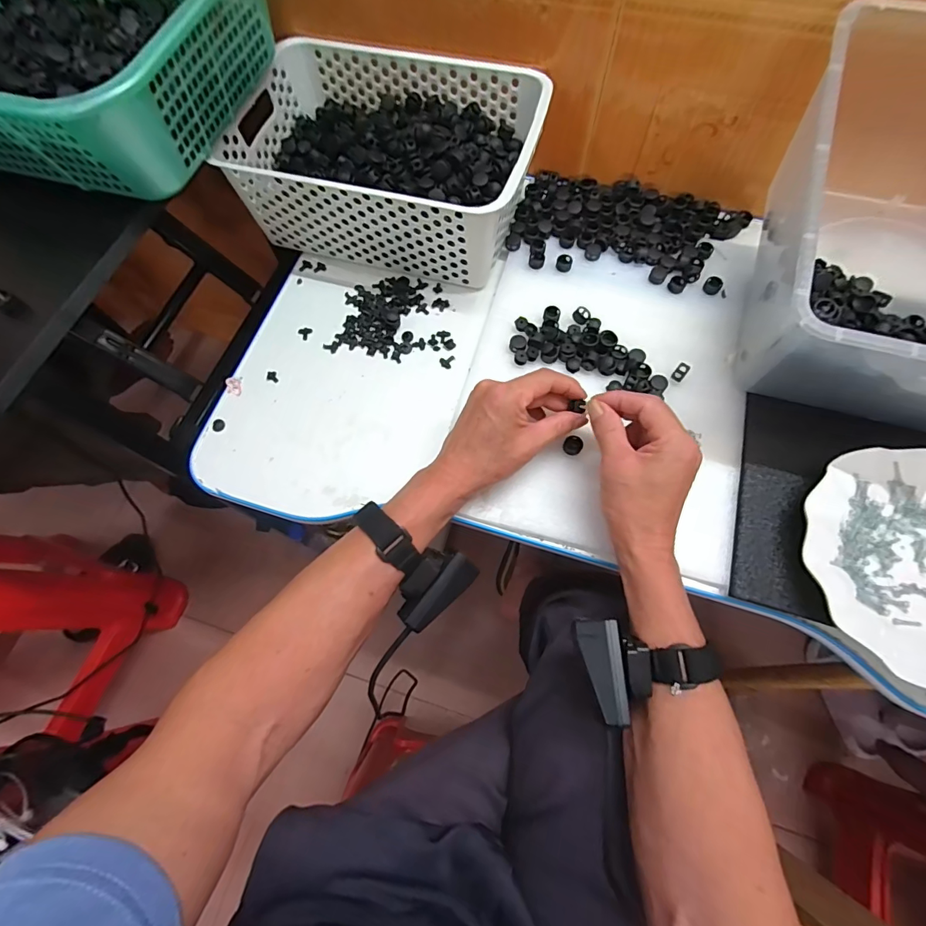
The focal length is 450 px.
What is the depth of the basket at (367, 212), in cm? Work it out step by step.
Edges: (227, 128), (522, 195)
True size ≈ 33.0 cm
Size in the image = √((522 - 227)² + (195 - 128)²) = 303 px
Depth = focal length · true size / size in the image = 450 · 33.0 / 303 = 49.0 cm
